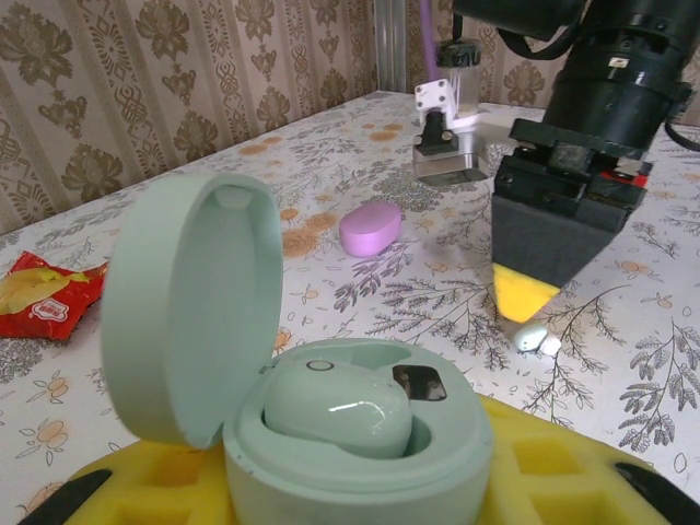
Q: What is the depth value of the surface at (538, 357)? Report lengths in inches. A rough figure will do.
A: 10 in
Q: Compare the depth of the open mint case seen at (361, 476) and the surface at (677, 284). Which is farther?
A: The surface at (677, 284)
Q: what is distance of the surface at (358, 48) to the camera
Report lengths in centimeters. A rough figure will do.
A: 77 cm
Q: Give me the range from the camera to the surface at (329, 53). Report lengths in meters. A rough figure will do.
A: 0.72 m
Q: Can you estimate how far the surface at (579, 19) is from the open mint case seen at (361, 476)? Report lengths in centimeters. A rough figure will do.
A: 26 cm
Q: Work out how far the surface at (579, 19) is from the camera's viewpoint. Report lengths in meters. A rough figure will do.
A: 0.22 m
